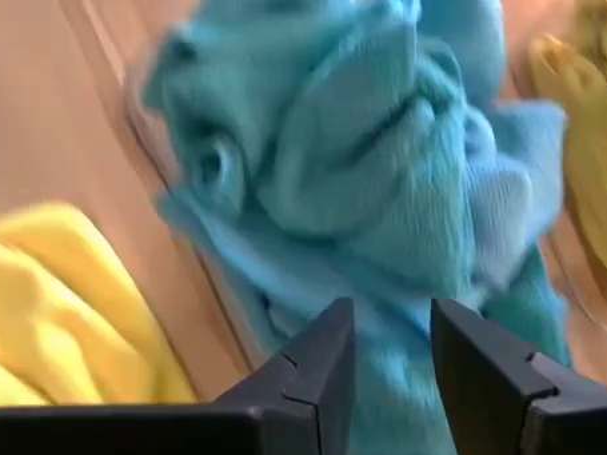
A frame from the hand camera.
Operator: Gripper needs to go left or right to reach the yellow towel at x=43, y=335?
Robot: Left.
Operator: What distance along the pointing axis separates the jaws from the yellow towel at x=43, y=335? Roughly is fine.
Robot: 4 in.
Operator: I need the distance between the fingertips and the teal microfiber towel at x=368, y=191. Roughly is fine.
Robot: 3 in.
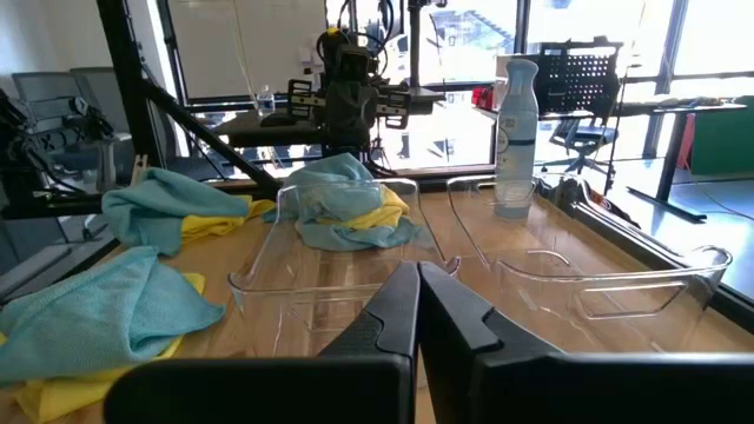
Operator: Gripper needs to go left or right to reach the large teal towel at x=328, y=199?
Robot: Left.
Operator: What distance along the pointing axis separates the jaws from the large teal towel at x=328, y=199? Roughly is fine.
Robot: 17 in.
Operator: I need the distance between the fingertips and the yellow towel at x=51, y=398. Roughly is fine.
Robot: 13 in.
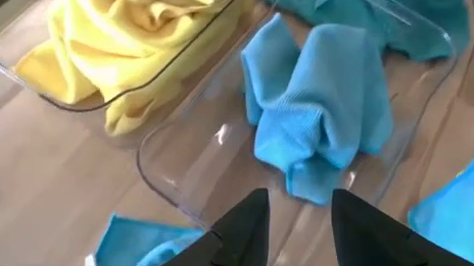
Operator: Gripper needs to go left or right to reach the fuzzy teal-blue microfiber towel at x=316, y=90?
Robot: Right.
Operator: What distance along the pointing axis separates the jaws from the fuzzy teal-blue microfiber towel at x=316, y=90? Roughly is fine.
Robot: 7 in.
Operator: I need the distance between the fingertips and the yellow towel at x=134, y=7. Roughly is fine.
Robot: 10 in.
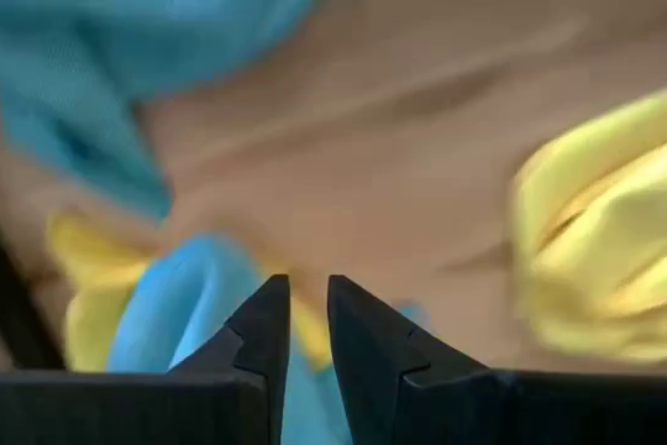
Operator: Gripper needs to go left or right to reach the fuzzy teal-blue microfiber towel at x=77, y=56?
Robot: Left.
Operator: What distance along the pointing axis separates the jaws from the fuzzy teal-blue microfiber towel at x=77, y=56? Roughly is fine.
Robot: 4 in.
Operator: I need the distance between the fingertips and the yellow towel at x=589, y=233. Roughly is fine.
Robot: 7 in.
